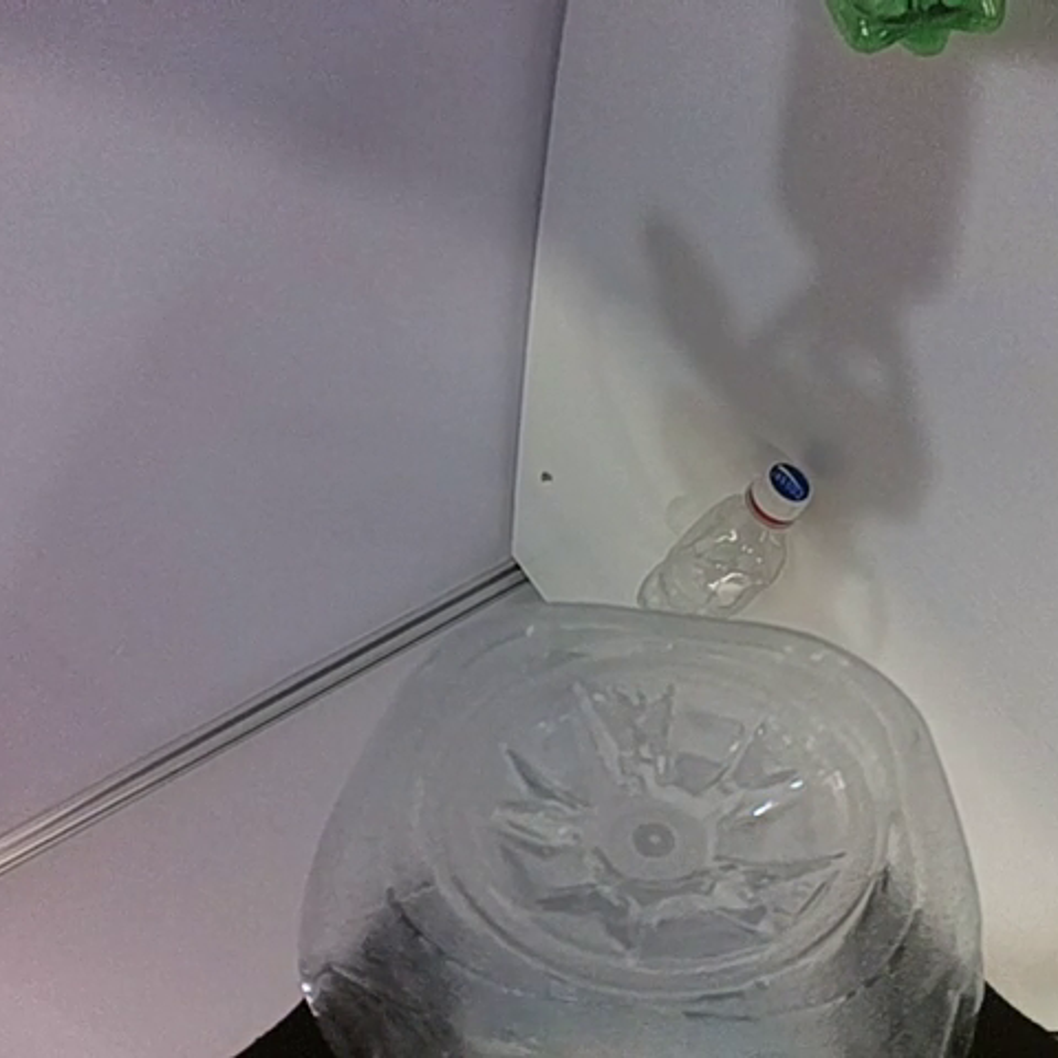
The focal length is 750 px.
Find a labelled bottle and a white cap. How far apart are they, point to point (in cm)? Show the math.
Labelled bottle: pixel (730, 552), depth: about 42.9 cm
White cap: pixel (779, 494), depth: about 39.5 cm
Difference across the image: about 3.8 cm
Depth difference = 42.9 - 39.5 = 3.4 cm
Distance = sqrt(difference across the image^2 + depth difference^2) = sqrt(3.8^2 + 3.4^2) = 5.1 cm
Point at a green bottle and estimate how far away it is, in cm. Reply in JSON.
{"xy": [891, 27], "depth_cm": 19.3}
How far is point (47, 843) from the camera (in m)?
0.64
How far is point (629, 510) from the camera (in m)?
0.60
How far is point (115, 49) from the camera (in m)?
0.25
